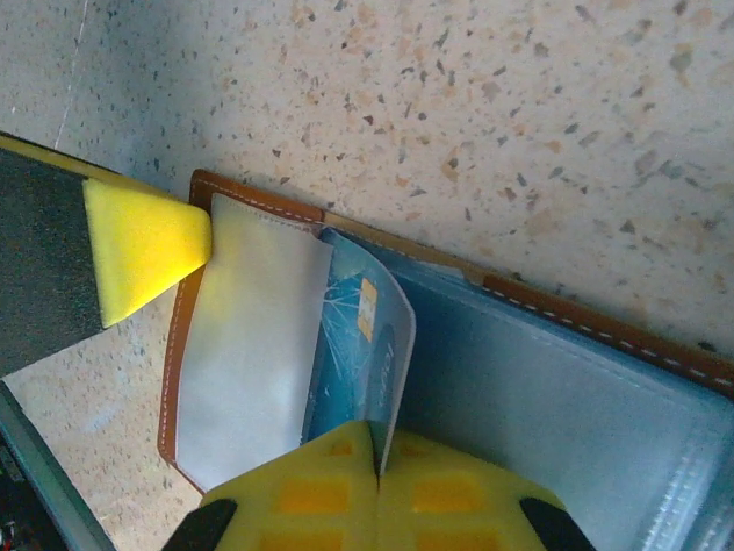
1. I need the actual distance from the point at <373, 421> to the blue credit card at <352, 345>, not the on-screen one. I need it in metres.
Approx. 0.019 m
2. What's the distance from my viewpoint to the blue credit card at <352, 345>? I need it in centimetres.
Approx. 10.0 cm
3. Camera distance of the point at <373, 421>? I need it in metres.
Approx. 0.087 m
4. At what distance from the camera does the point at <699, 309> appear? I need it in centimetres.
Approx. 6.5 cm
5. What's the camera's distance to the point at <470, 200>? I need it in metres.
Approx. 0.086 m
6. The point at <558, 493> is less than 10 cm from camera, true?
Yep
